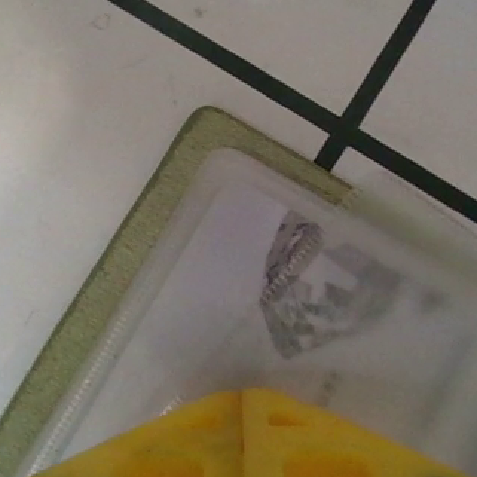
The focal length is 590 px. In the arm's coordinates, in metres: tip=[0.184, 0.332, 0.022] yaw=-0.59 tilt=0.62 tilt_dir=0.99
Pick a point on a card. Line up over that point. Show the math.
Card: at (324, 291)
Spot straight below the gripper: (240, 410)
Gap right in the picture ≈ 0.015 m
Gap up in the picture ≈ 0.021 m
Picture right, in the arm's axes = (cos(yaw), sin(yaw)) = (cos(-0.59), sin(-0.59)) = (0.831, -0.556)
Picture up, in the arm's axes = (-sin(yaw), cos(yaw)) = (0.556, 0.831)
Move = gap right · picture right + gap up · picture up = 0.015 · (0.831, -0.556) + 0.021 · (0.556, 0.831) = (0.024, 0.009) m
New position = tip + move = (0.184, 0.332) + (0.024, 0.009) = (0.208, 0.341) m
Length of the move = √(0.024² + 0.009²) = 0.026 m
Lined up before the move (within 0.02 m)? 0.026 ≥ 0.02, so no
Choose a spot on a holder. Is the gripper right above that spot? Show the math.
Holder: at (91, 309)
Spot straight below the gripper: (240, 410)
Gap right in the picture ≈ -0.027 m
Gap up in the picture ≈ 0.018 m
Picture right, in the arm's axes = (cos(yaw), sin(yaw)) = (cos(-0.59), sin(-0.59)) = (0.831, -0.556)
Picture up, in the arm's axes = (-sin(yaw), cos(yaw)) = (0.556, 0.831)
Move = gap right · picture right + gap up · picture up = -0.027 · (0.831, -0.556) + 0.018 · (0.556, 0.831) = (-0.012, 0.030) m
New position = tip + move = (0.184, 0.332) + (-0.012, 0.030) = (0.172, 0.362) m
Length of the move = √((-0.012)² + 0.030²) = 0.032 m
Lined up (within 0.02 m)? 0.032 ≥ 0.02, so no
